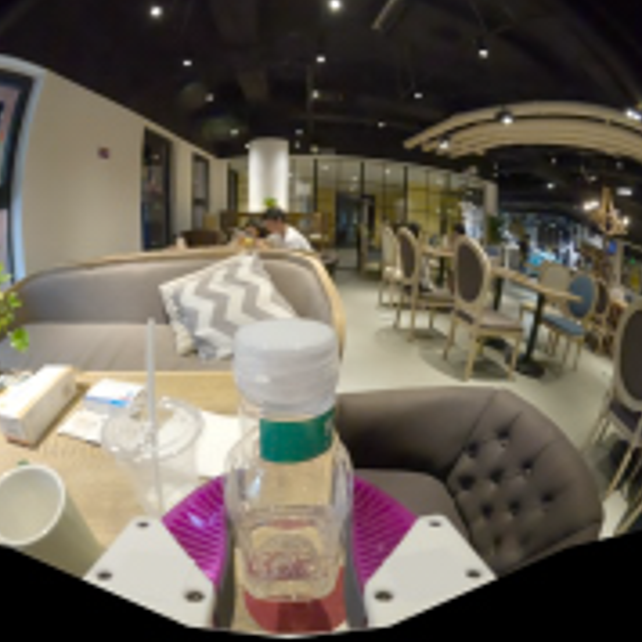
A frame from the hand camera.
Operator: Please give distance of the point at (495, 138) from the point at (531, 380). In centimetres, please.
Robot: About 378.9 cm.
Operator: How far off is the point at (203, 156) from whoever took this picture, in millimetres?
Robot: The camera is 5064 mm from the point at (203, 156).
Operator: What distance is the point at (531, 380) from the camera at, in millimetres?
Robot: 2155 mm or so.
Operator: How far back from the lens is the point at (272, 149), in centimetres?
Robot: The point at (272, 149) sits about 458.1 cm away.
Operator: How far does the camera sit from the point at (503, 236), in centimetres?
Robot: Somewhere near 555.2 cm.
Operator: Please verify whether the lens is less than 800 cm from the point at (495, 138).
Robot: yes
